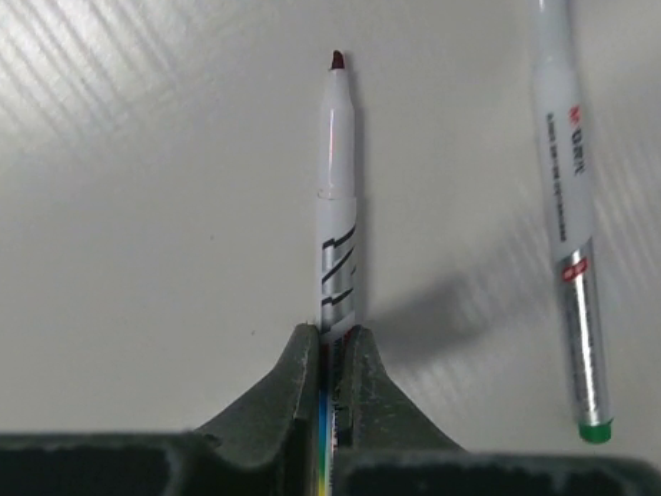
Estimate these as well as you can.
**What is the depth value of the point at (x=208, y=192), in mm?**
Approximately 142 millimeters.

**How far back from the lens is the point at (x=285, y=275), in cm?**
That's 14.8 centimeters.

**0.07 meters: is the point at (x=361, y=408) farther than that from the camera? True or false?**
true

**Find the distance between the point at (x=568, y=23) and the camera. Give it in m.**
Somewhere near 0.121 meters.

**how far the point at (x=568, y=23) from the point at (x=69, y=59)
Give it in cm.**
Somewhere around 11.4 centimeters.

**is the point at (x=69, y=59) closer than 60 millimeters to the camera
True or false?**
false

